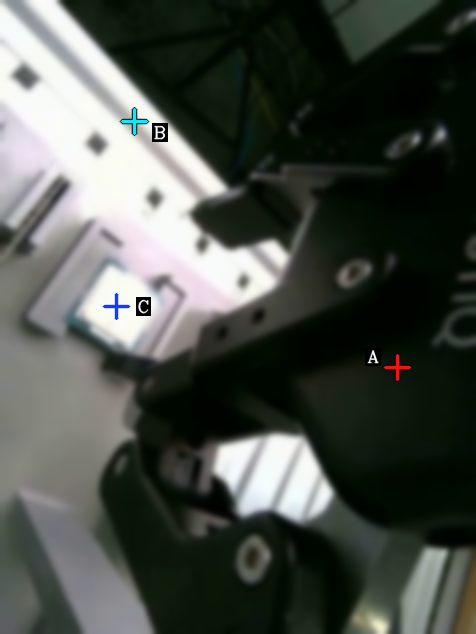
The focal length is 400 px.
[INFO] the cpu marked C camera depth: 19.2 cm
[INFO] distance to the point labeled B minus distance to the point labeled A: 15.1 cm
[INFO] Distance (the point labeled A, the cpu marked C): 15.4 cm
